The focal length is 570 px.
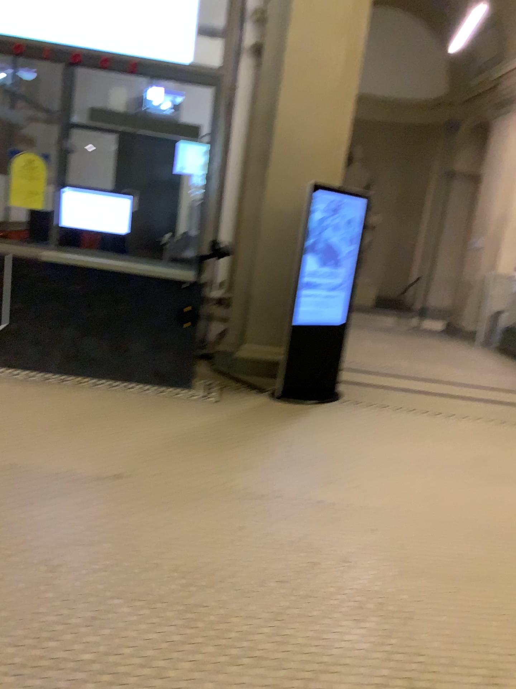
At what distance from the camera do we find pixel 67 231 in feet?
15.2

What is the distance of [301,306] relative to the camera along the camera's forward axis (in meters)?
4.82

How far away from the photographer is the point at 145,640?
187 cm

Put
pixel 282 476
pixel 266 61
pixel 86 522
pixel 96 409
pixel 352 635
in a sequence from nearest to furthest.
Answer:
pixel 352 635, pixel 86 522, pixel 282 476, pixel 96 409, pixel 266 61

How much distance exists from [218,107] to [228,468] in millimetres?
2773

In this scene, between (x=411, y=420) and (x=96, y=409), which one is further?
(x=411, y=420)

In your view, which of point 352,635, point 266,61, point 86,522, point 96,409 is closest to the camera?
point 352,635

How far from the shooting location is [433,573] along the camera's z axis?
2.49 m

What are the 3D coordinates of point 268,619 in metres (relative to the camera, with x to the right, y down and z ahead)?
(0.04, 1.02, 2.06)

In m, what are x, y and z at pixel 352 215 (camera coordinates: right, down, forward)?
(0.80, -1.02, 4.77)

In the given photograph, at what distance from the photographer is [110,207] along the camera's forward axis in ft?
15.4

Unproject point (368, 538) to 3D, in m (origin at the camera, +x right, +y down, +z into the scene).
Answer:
(0.53, 0.96, 2.70)

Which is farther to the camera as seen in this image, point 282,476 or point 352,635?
point 282,476

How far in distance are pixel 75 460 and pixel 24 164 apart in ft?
8.24

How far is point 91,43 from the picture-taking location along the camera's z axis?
14.9ft

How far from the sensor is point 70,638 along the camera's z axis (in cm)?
184

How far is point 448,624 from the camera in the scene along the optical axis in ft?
7.11

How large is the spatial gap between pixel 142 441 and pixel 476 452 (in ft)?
7.70

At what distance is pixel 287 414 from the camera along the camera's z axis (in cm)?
435

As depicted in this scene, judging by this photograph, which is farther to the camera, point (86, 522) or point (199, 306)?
point (199, 306)

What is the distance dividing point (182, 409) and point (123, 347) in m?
0.89

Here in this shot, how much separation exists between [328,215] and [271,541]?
2867mm

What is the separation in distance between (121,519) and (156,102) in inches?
135
